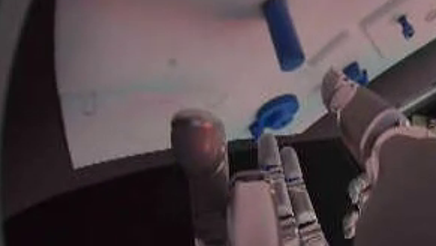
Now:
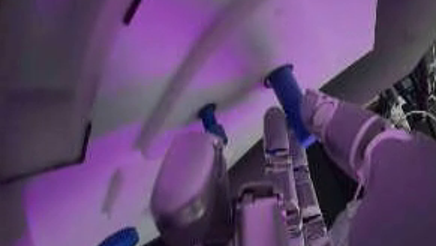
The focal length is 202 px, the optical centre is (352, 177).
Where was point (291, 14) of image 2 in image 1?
out of view
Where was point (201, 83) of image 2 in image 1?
[412, 0]
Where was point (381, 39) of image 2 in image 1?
out of view
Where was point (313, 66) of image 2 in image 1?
out of view
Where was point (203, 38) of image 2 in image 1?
out of view
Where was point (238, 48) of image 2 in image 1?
out of view
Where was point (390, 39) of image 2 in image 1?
out of view
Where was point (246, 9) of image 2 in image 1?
out of view
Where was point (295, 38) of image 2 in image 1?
out of view
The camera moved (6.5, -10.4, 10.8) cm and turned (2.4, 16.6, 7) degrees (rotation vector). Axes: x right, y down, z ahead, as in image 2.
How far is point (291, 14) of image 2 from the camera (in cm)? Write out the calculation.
Match in image 1: out of view, so can't triangulate
Depth ≈ 8.9 cm
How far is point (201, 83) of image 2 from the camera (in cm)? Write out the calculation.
Match in image 1: (412, 0)
Lens distortion: too large to triangulate
Depth ≈ 7.7 cm
